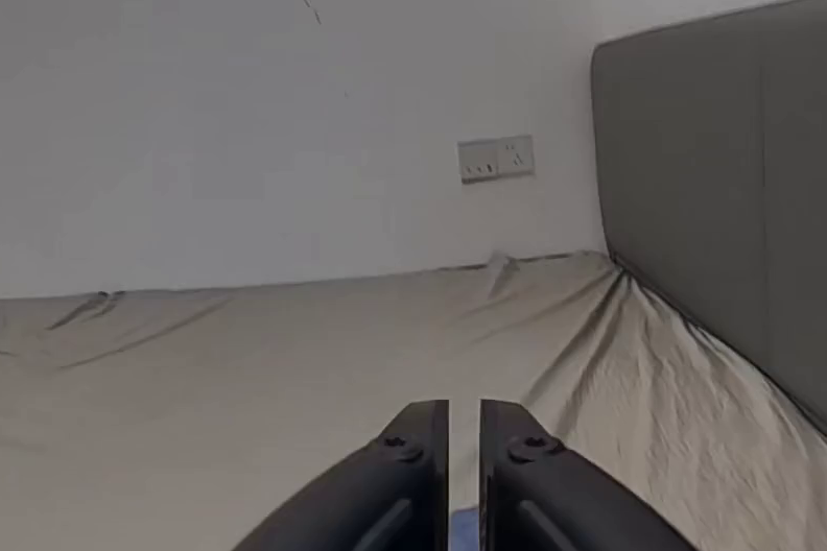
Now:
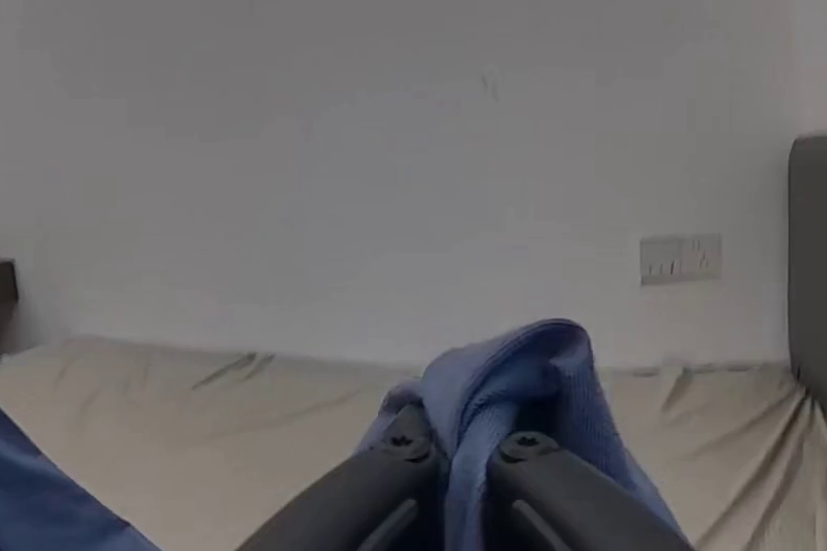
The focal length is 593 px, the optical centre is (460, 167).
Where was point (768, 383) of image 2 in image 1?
[587, 266]
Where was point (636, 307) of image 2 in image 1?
[460, 207]
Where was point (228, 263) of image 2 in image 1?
[71, 205]
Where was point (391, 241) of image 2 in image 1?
[224, 165]
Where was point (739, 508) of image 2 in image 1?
[565, 361]
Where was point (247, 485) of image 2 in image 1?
[117, 399]
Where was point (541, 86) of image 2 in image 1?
[358, 8]
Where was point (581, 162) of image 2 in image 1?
[397, 76]
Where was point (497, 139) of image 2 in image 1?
[319, 59]
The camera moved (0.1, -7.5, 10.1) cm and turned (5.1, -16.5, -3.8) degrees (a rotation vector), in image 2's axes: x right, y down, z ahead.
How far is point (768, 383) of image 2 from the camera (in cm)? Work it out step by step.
Match in image 1: (587, 266)
Lens distortion: too large to triangulate
Estimated depth ~ 108.7 cm
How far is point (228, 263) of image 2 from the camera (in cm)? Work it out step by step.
Match in image 1: (71, 205)
Lens distortion: too large to triangulate
Estimated depth ~ 146.4 cm
